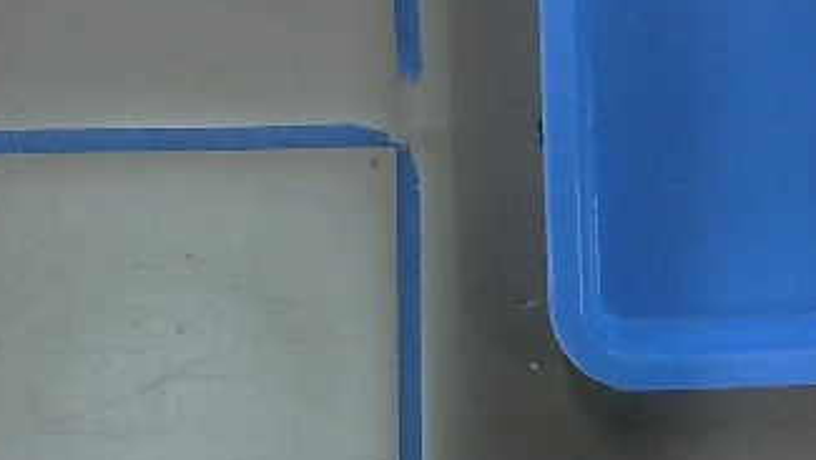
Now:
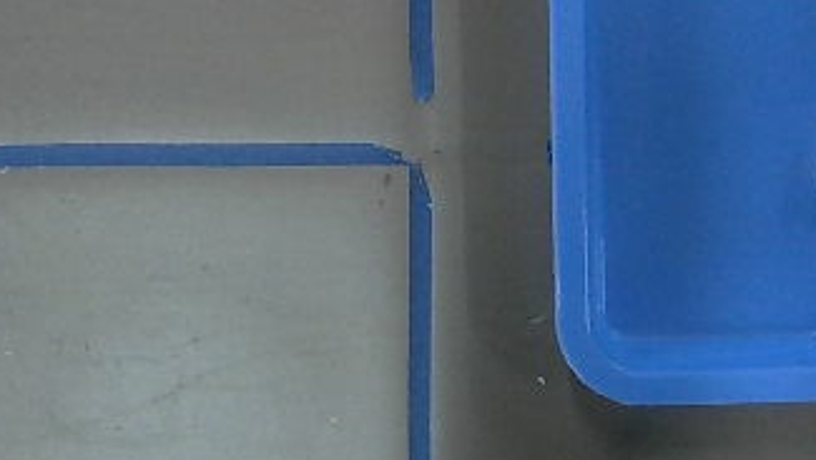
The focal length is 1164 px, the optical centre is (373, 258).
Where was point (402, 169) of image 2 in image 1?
[389, 151]
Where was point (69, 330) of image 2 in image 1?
[50, 320]
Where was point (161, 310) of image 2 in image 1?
[145, 298]
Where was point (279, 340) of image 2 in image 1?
[266, 328]
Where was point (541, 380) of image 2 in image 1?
[534, 366]
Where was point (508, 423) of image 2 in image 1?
[501, 410]
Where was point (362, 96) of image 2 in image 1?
[347, 76]
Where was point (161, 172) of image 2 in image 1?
[142, 157]
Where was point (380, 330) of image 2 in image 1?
[369, 316]
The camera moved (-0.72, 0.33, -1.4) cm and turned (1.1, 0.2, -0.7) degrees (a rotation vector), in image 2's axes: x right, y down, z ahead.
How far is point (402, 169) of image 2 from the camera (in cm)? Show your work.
Same point in image 1: (389, 151)
Lens distortion: small
Without the rotation = (389, 151) rotated by (-1.1, -0.2, 0.7) degrees = (386, 174)
Disparity in x = 386 - 402 = -16 px
Pixels from centre = 386 - 373 = 13 px
Depth = (focal length * move right - pixels from centre * move ahead) / disparity = (1164 * (-0.72) - 13 * (-1.4)) / (-16) = (-838.08 - (-18.2)) / (-16) = -819.88 / (-16) = 51.2 cm
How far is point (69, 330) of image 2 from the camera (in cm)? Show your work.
Same point in image 1: (50, 320)
Lens distortion: small
Without the rotation = (50, 320) rotated by (-1.1, -0.2, 0.7) degrees = (44, 339)
Disparity in x = 44 - 69 = -25 px
Pixels from centre = 44 - 373 = -329 px
Depth = (focal length * move right - pixels from centre * move ahead) / disparity = (1164 * (-0.72) - (-329) * (-1.4)) / (-25) = (-838.08 - 460.6) / (-25) = -1298.68 / (-25) = 51.9 cm
